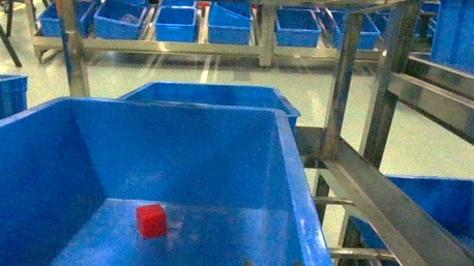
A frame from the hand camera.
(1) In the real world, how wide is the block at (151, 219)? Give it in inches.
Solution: roughly 1.6 inches
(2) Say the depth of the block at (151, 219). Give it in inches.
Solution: 22.9 inches or so.
